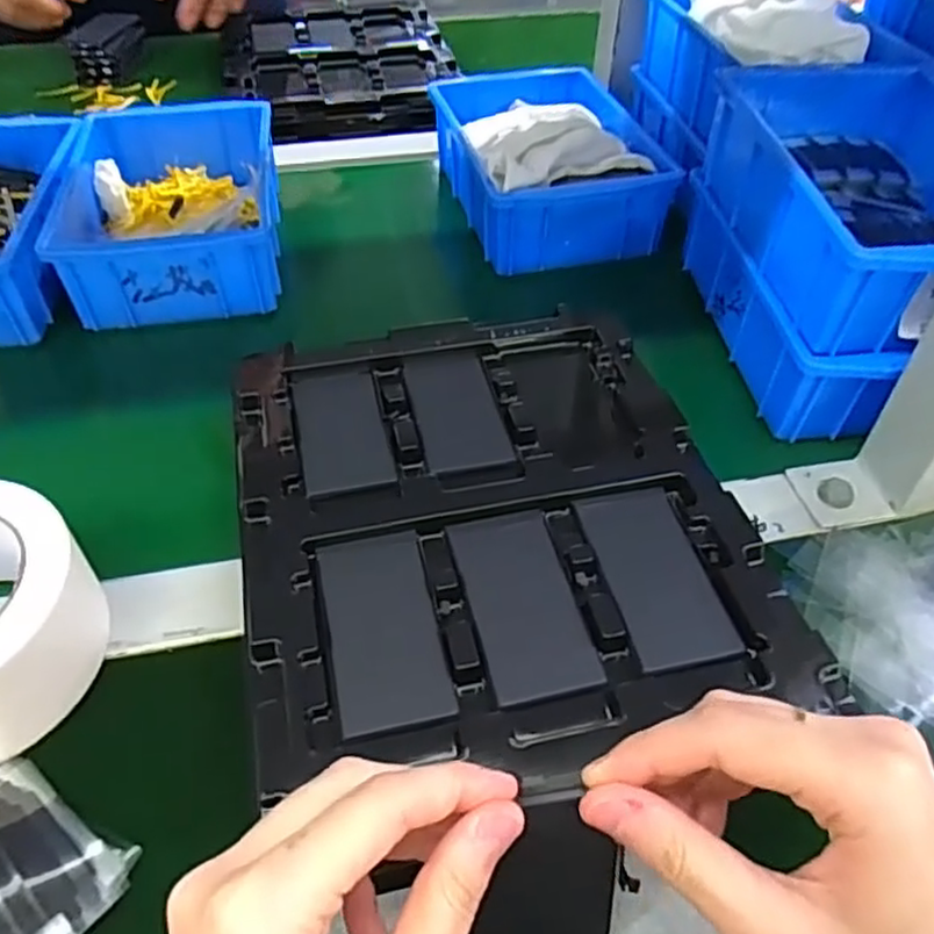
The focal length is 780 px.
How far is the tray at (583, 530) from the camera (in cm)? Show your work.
Edge pixels: (246, 699), (856, 703)
True size: about 28.6 cm
Size in pixels = sqrt((856 - 246)^2 + (703 - 699)^2) = 610 px
Depth = focal length * true size / size in pixels = 780 * 28.6 / 610 = 36.6 cm
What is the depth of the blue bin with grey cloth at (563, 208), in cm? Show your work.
Edge pixels: (441, 171), (683, 171)
True size: about 18.4 cm
Size in pixels = 683 - 441 = 242 px
Depth = focal length * true size / size in pixels = 780 * 18.4 / 242 = 59.3 cm
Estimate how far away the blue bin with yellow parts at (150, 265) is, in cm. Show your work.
Edge pixels: (37, 241), (278, 241)
True size: about 17.2 cm
Size in pixels = 278 - 37 = 241 px
Depth = focal length * true size / size in pixels = 780 * 17.2 / 241 = 55.7 cm
